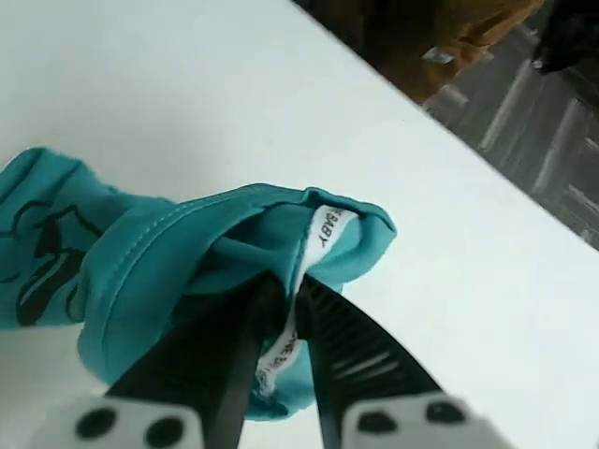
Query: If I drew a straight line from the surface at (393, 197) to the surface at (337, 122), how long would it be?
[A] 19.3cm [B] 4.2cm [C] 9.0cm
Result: [C]
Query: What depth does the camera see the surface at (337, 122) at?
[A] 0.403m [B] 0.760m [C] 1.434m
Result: [A]
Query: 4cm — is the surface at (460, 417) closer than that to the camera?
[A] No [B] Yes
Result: [A]
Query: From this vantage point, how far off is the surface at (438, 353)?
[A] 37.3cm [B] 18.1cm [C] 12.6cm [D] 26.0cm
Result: [A]
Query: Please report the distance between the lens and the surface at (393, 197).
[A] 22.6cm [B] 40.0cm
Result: [B]
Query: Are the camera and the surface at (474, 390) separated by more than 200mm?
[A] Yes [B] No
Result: [A]
